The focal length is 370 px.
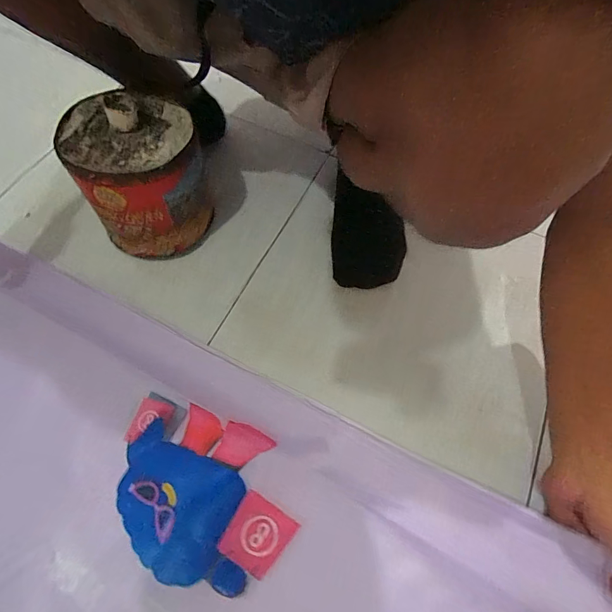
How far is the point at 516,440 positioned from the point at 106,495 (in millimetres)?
451

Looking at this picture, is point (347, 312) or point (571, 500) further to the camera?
point (347, 312)

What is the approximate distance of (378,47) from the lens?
26.0cm

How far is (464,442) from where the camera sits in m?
0.43

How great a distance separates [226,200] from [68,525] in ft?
1.44

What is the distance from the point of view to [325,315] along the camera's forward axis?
0.48m

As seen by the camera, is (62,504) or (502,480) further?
(502,480)

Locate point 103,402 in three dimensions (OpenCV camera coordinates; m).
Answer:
(-0.234, 0.112, 0.421)

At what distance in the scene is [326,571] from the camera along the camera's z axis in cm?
36.4

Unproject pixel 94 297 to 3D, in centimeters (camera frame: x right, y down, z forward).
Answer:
(-28.1, -1.2, 48.2)

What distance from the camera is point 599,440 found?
319 millimetres

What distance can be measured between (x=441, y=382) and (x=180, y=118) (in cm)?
44.5

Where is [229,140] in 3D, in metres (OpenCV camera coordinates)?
(-0.126, -0.271, 0.597)

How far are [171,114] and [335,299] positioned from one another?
0.982ft

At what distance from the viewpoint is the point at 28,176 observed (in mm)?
562

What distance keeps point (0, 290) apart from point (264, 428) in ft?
1.26

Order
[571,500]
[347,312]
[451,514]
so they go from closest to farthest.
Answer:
[571,500] < [451,514] < [347,312]

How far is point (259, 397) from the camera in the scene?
42.4cm

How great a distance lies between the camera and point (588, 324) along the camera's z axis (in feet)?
1.04

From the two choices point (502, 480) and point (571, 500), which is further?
point (502, 480)

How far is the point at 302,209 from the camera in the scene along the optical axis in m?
0.55

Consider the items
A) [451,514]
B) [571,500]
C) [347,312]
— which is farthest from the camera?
[347,312]

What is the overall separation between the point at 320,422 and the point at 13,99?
756mm
